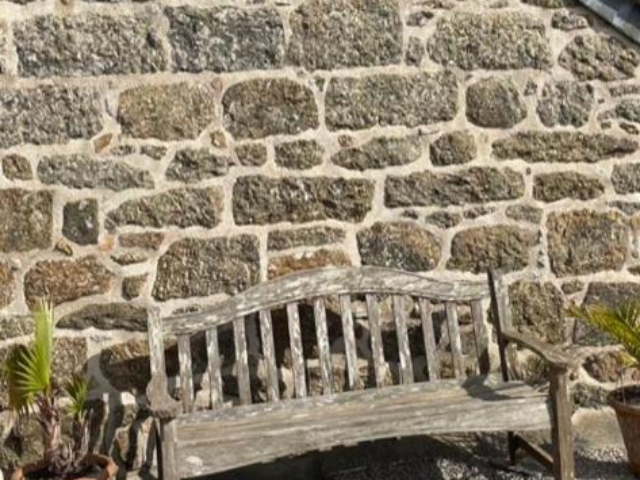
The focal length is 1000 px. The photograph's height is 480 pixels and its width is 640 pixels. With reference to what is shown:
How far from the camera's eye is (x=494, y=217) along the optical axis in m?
5.89

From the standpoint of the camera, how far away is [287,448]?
4.90 meters

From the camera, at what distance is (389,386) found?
219 inches

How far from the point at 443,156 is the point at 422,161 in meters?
0.12

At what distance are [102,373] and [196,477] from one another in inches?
31.5

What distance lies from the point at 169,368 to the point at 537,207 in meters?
2.31

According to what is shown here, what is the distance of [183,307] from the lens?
558 centimetres

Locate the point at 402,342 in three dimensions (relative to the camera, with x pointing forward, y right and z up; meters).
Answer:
(5.55, 0.45, -0.55)

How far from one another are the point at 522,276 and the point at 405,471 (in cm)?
133

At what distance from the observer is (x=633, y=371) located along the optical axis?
20.4 feet

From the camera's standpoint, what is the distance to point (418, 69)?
5.69 m

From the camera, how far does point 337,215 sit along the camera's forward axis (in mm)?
5716

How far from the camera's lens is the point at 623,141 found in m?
5.91

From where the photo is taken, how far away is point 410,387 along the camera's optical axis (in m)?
5.49

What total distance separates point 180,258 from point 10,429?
1.28 meters

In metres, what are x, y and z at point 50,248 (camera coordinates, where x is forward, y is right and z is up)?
(5.38, -1.44, -0.04)

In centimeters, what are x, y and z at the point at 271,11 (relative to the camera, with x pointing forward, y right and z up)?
(550, -27, 127)

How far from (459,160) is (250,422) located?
1.92 metres
